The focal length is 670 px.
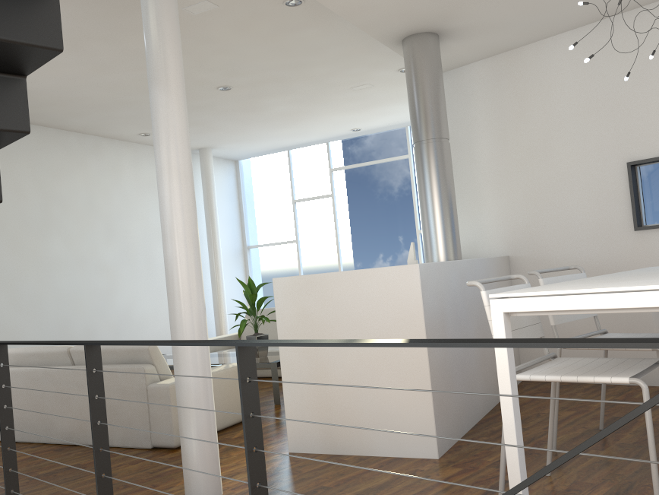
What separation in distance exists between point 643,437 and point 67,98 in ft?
15.0

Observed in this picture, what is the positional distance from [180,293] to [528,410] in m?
2.08

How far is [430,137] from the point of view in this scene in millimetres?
3974

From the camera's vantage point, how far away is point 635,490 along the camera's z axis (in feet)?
7.61

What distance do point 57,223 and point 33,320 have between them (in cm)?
91

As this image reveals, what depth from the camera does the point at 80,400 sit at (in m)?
3.78

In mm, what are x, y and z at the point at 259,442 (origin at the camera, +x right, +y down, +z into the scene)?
(-152, 420, 1445)

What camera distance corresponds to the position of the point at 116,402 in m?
3.65

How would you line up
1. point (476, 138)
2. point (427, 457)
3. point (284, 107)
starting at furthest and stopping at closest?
point (284, 107), point (476, 138), point (427, 457)

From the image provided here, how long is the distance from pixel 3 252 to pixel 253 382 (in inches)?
187

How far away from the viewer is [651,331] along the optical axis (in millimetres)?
3991

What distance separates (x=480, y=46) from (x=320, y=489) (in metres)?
3.01

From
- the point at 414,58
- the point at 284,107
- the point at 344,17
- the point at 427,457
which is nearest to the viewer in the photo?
the point at 427,457

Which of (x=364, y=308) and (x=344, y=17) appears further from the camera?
(x=344, y=17)

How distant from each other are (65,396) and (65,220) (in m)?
2.67

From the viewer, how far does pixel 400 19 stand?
3.75 metres

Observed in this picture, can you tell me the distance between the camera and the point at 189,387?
8.59 feet

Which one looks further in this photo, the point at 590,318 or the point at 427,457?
the point at 590,318

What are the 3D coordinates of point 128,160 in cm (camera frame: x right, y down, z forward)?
(-208, -89, 691)

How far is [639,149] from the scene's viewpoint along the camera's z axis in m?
4.00

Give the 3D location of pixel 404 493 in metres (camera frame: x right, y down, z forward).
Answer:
(0.28, 0.91, 2.50)

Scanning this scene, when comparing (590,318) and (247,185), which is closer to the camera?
(590,318)

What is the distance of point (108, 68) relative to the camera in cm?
465
